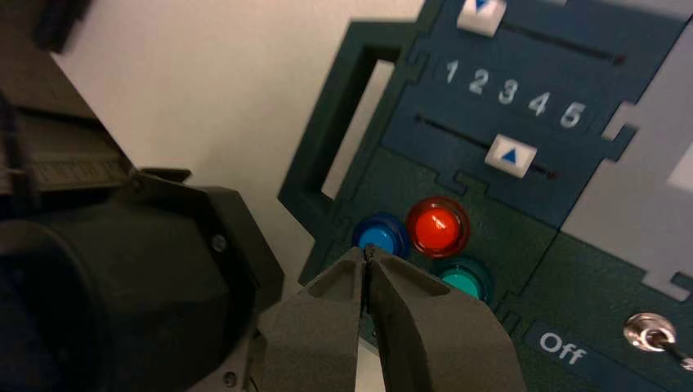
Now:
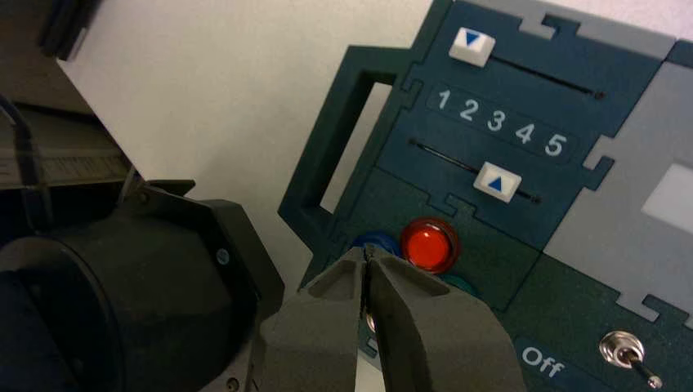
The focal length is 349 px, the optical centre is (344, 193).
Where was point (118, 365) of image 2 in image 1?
[106, 353]
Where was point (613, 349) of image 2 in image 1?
[640, 332]
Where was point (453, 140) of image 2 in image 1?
[462, 114]
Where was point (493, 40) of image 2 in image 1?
[503, 6]
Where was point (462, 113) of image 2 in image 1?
[472, 86]
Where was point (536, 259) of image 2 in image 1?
[553, 238]
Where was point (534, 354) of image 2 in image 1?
[552, 340]
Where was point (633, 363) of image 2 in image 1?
[664, 346]
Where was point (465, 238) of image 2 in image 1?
[476, 217]
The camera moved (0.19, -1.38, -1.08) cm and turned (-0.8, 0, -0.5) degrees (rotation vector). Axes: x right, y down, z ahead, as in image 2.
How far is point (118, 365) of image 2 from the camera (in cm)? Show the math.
In image 1: (106, 353)
Lens distortion: small
Corrected for the turn = (106, 353) rotated by (0.8, 0, 0.5) degrees = (106, 345)
Disparity in y = 345 − 365 = -20 px
Pixels from centre = 345 − 193 = 152 px
Depth = (focal length × move down − pixels from centre × move ahead) / disparity = (349 × (-1.38) − 152 × (-1.08)) / (-20) = (-481.62 − (-164.16)) / (-20) = -317.46 / (-20) = 15.9 cm
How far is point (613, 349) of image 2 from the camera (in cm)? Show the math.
In image 1: (640, 332)
Lens distortion: small
Corrected for the turn = (640, 332) rotated by (0.8, 0, 0.5) degrees = (637, 329)
Disparity in x = 637 − 613 = 24 px
Pixels from centre = 637 − 344 = 293 px
Depth = (focal length × move right − pixels from centre × move ahead) / disparity = (349 × 0.19 − 293 × (-1.08)) / 24 = (66.31 − (-316.44)) / 24 = 382.75 / 24 = 15.9 cm
